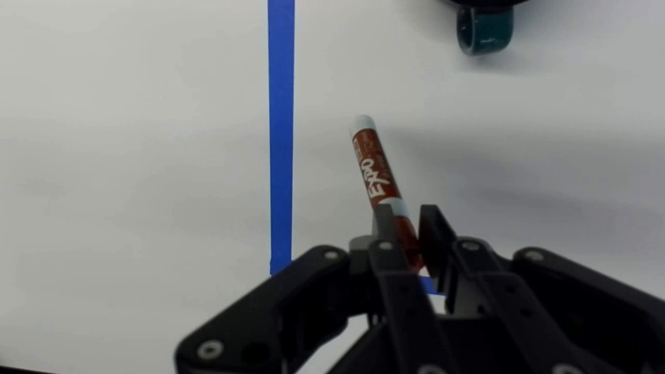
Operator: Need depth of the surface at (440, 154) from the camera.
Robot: 0.362m.
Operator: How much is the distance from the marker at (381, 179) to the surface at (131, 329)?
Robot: 0.489m.
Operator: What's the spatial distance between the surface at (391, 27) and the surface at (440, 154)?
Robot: 0.123m.
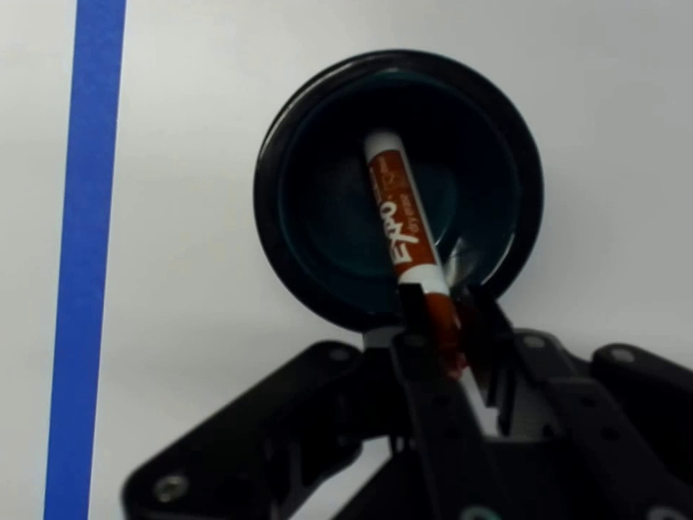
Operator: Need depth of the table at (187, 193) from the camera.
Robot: 0.268m.
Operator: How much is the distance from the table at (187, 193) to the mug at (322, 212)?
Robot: 0.075m.
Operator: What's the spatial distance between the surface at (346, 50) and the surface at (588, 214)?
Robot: 0.151m.
